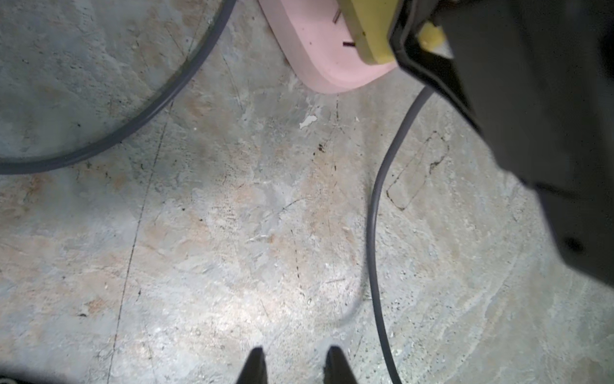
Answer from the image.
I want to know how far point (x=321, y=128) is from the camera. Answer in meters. Somewhere near 0.191 m.
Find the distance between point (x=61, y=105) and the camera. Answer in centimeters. The depth is 14.5 cm.
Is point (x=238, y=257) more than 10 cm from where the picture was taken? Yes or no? Yes.
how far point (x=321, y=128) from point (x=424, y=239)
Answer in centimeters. I get 10.3 cm.
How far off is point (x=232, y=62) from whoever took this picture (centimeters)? That's 16.9 cm.
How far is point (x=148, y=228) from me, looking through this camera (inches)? 6.5 in.
